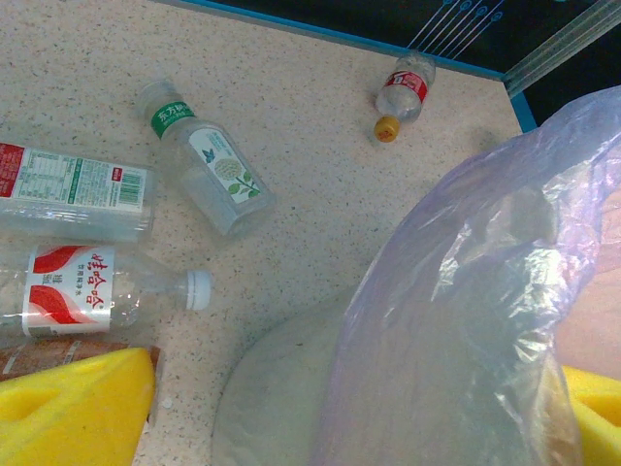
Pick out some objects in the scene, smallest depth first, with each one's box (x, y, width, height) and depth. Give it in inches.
- brown plastic wrapper: [0, 339, 163, 87]; 9.2 in
- clear plastic bottle: [0, 246, 212, 91]; 9.3 in
- clear plastic bottle: [0, 142, 156, 101]; 10.0 in
- clear plastic bottle: [137, 81, 138, 156]; 12.6 in
- clear plastic bottle: [375, 51, 61, 92]; 18.8 in

